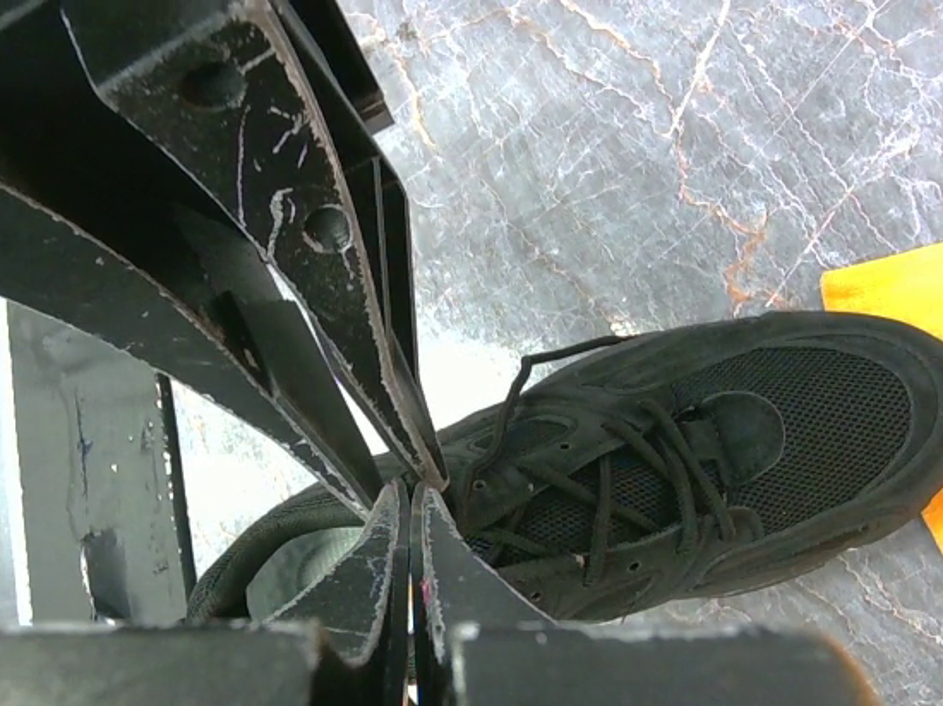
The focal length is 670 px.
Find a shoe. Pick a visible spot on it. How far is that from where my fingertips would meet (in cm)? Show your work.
Where the fingertips would meet: at (413, 506), depth ≈ 14.9 cm
Shoe: at (696, 461), depth ≈ 20.1 cm
Forward = object depth − fingertip depth = 20.1 − 14.9 = 5.2 cm
Right of the fingertips ≈ 8.5 cm
Down from the fingertips ≈ -0.6 cm
Distance = √(forward² + right² + down²) = √(5.2² + 8.5² + (-0.6)²) = 10.0 cm
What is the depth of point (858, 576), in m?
0.25
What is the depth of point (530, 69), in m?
0.33
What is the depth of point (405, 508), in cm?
13.2
